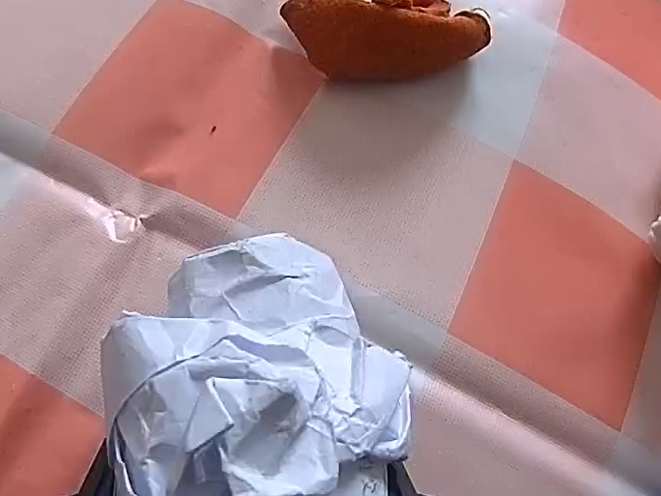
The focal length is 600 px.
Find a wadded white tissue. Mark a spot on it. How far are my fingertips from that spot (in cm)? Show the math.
Where the fingertips would meet: pixel (246, 461), depth ≈ 13.1 cm
Wadded white tissue: pixel (256, 419), depth ≈ 8.0 cm
Ahead = object depth - fingertip depth = 8.0 - 13.1 = -5.1 cm
Right of the fingertips ≈ 0.1 cm
Down from the fingertips ≈ -1.9 cm
Straight-line distance = √(ahead² + right² + down²) = √((-5.1)² + 0.1² + (-1.9)²) = 5.4 cm
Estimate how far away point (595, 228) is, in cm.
14.4
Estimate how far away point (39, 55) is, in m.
0.15
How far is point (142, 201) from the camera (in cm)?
14.3
